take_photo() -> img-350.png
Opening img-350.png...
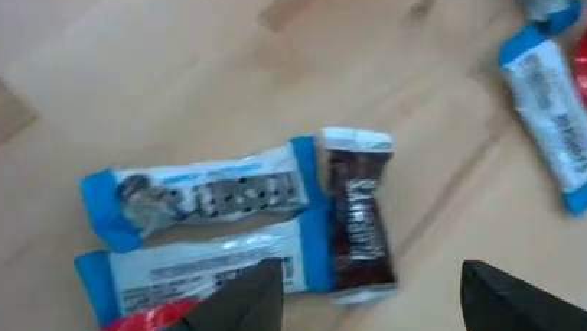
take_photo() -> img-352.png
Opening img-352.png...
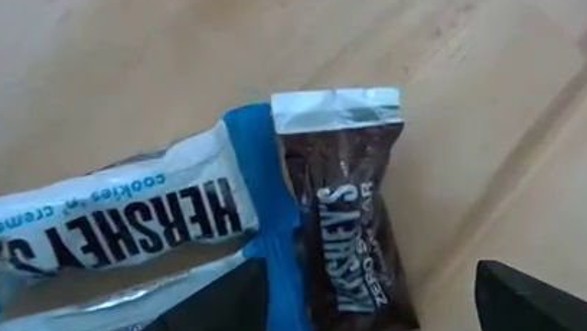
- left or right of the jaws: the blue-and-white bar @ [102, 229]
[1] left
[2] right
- 1
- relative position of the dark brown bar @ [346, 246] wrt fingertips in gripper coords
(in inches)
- Left: 0.3 in / up: 0.2 in / forward: 0.3 in.
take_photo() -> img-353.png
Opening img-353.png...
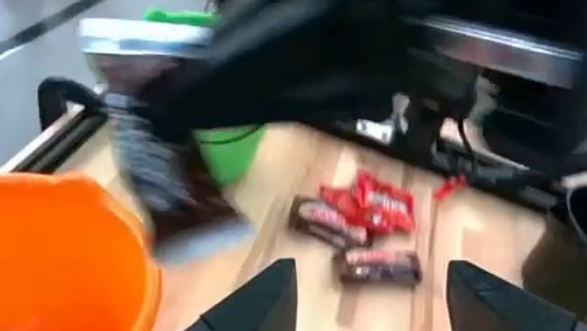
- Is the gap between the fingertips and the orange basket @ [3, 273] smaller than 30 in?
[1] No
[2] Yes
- 2
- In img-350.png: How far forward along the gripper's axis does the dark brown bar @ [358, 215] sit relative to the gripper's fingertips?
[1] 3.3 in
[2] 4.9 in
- 1
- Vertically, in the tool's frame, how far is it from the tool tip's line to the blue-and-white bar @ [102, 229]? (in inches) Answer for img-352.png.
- Up: 0.4 in.
